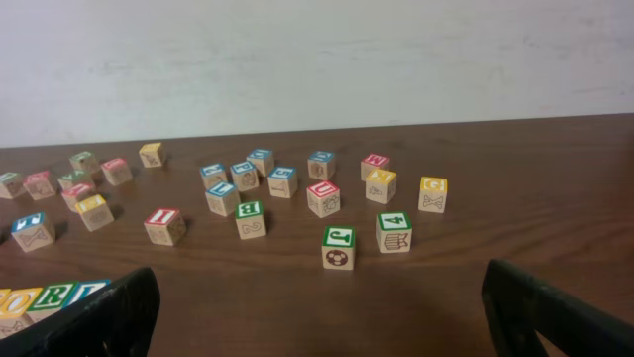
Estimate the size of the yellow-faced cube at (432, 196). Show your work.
Actual size ≈ 4.2 cm
Endpoints: (431, 212), (434, 177)
Size in pixels = sqrt((434 - 431)^2 + (212 - 177)^2) = 35 px
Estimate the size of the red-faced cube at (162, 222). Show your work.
Actual size ≈ 4.5 cm
Endpoints: (157, 211), (174, 244)
Size in pixels = sqrt((174 - 157)^2 + (244 - 211)^2) = 37 px
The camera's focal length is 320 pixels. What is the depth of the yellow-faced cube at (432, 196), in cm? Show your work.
Distance from the camera = focal length * actual size / size in pixels = 320 * 4.2 / 35 = 38.4 cm
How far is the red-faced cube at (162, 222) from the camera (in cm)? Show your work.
Distance from the camera = focal length * actual size / size in pixels = 320 * 4.5 / 37 = 38.9 cm
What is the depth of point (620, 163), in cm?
44.8
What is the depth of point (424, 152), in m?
0.520
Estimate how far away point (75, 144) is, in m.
0.667
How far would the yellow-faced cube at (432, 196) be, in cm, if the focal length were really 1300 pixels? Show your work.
Distance from the camera = focal length * actual size / size in pixels = 1300 * 4.2 / 35 = 156.0 cm
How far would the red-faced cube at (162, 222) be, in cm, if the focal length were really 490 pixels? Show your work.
Distance from the camera = focal length * actual size / size in pixels = 490 * 4.5 / 37 = 59.6 cm
